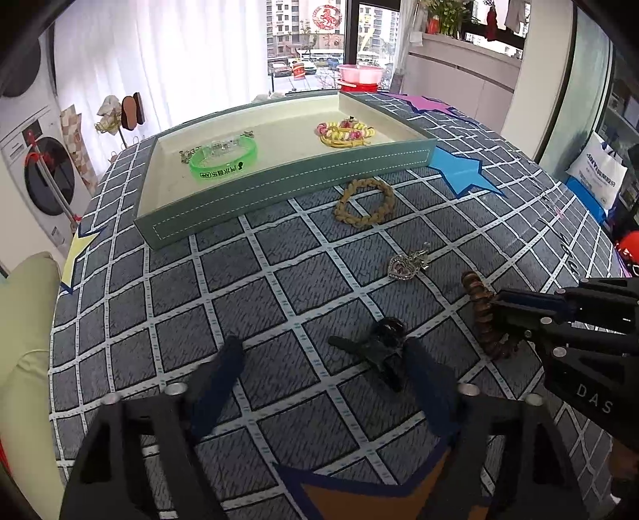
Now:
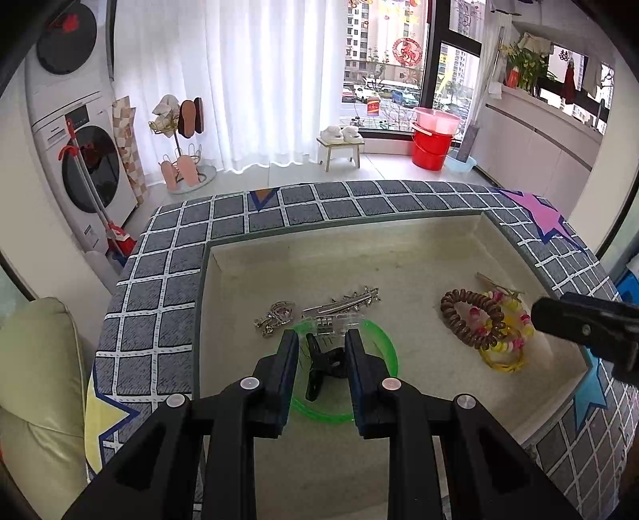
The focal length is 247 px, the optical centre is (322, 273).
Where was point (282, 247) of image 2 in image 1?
[198, 129]
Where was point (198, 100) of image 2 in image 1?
[137, 95]
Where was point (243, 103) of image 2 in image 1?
[178, 89]
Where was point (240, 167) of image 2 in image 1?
hidden
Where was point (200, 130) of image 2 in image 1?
[141, 121]
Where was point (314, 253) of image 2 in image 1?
[218, 130]
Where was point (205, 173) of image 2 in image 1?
hidden
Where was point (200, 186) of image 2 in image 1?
hidden
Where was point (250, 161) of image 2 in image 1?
hidden
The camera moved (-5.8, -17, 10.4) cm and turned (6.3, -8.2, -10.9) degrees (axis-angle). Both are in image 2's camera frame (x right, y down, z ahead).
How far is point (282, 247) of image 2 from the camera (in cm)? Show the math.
Match in image 1: (198, 129)
Lens distortion: too large to triangulate
Depth by eye ≈ 20.3 cm
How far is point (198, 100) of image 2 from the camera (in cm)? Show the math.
Match in image 1: (137, 95)
Lens distortion: too large to triangulate
Depth by eye ≈ 109.7 cm
